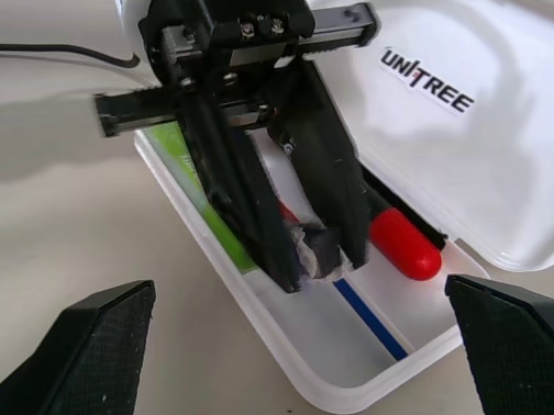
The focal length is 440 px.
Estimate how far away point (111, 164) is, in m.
0.231
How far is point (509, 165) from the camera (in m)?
0.165
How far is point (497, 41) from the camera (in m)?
0.163
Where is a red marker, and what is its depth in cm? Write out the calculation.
Pixel: (397, 237)
Opposite edges: (380, 249), (409, 221)
Span in the image = sqrt((409 - 380)**2 + (249 - 221)**2) = 40 px
True span ~ 1.7 cm
Distance from the camera = focal length * true span / span in the image = 440 * 1.7 / 40 = 18.7 cm
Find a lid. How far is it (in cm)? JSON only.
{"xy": [483, 103], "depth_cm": 17.0}
